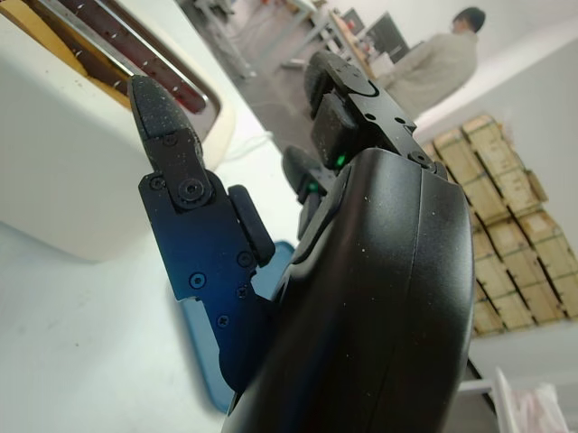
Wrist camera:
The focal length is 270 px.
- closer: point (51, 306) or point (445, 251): point (445, 251)
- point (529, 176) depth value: 269.6 centimetres
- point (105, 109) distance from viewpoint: 13.8 centimetres
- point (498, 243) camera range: 293.3 centimetres
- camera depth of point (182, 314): 28.0 centimetres
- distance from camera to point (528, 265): 280.6 centimetres
